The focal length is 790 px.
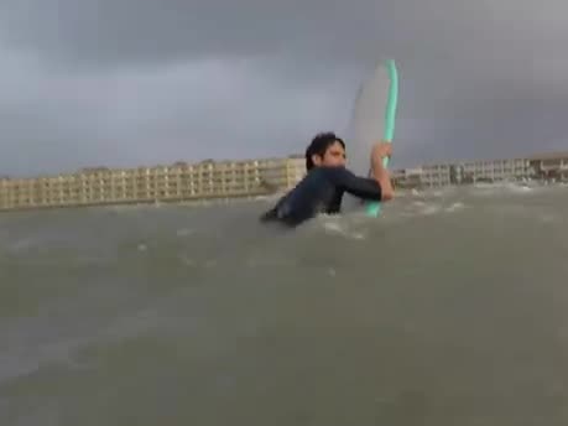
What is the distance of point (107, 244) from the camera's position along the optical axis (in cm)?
936

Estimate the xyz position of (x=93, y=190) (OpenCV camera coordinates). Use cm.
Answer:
(-1237, -163, 5744)

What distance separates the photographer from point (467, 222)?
7927 millimetres

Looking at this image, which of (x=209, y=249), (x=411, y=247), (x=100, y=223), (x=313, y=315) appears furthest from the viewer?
(x=100, y=223)

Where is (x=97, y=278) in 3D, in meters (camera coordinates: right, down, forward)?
(-1.41, 0.50, 6.75)

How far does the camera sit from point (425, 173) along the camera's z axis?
62.8 meters

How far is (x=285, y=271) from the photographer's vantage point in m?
5.80

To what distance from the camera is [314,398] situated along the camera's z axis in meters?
3.09

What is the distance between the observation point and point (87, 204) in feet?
175

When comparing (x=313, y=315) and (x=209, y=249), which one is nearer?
(x=313, y=315)

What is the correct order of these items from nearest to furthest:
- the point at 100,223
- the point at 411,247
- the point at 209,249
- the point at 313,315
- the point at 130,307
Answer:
the point at 313,315, the point at 130,307, the point at 411,247, the point at 209,249, the point at 100,223

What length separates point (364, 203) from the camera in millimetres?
10772

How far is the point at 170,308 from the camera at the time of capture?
5147mm

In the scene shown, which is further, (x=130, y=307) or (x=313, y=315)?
(x=130, y=307)

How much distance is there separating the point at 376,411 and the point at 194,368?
1109 mm

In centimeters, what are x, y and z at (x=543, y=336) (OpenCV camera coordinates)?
(121, 58, 357)

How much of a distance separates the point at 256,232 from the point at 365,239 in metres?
1.78

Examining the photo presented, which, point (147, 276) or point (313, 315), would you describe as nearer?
point (313, 315)

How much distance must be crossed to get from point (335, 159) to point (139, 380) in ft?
17.1

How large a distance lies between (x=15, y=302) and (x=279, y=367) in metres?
2.95

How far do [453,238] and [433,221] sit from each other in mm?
1620

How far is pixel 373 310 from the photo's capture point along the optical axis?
4.40 m

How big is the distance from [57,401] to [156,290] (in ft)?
7.97
